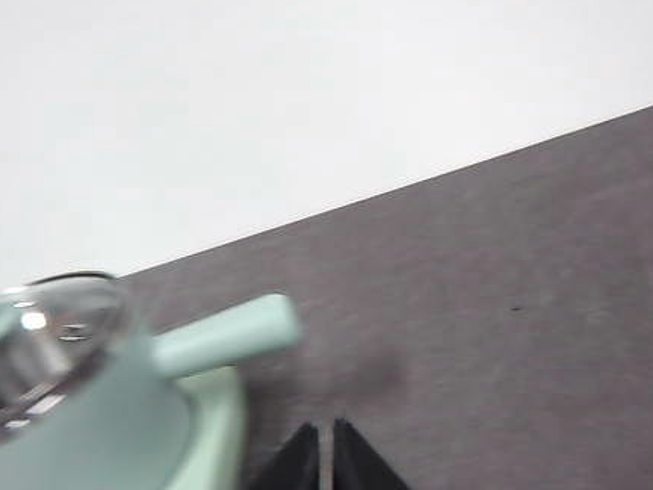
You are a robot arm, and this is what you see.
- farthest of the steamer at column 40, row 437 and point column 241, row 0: Point column 241, row 0
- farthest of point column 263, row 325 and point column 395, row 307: Point column 395, row 307
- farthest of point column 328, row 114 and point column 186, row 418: Point column 328, row 114
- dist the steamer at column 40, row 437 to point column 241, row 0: 50.1 cm
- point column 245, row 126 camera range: 74.2 cm
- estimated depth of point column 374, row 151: 74.8 cm
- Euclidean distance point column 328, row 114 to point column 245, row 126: 9.1 cm
